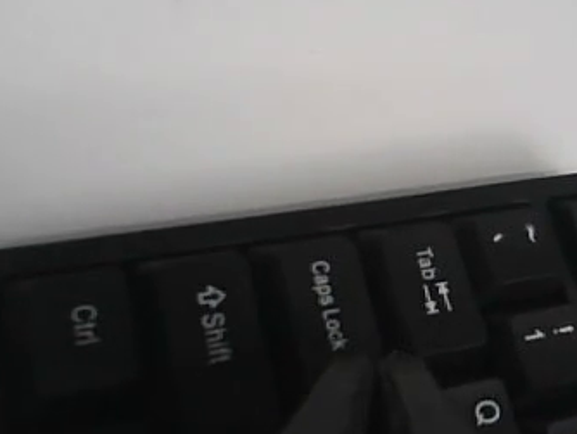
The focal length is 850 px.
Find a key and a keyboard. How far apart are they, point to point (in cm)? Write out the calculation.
Key: at (66, 324), depth ~ 12.6 cm
Keyboard: at (82, 389), depth ~ 12.3 cm
Difference in the image plane ~ 1.0 cm
Depth difference = 12.6 - 12.3 = 0.3 cm
Straight-line distance = sqrt(difference in the image plane**2 + depth difference**2) = sqrt(1.0**2 + 0.3**2) = 1.0 cm
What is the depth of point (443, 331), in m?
0.14
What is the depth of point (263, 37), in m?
0.18
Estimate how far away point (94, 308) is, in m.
0.13
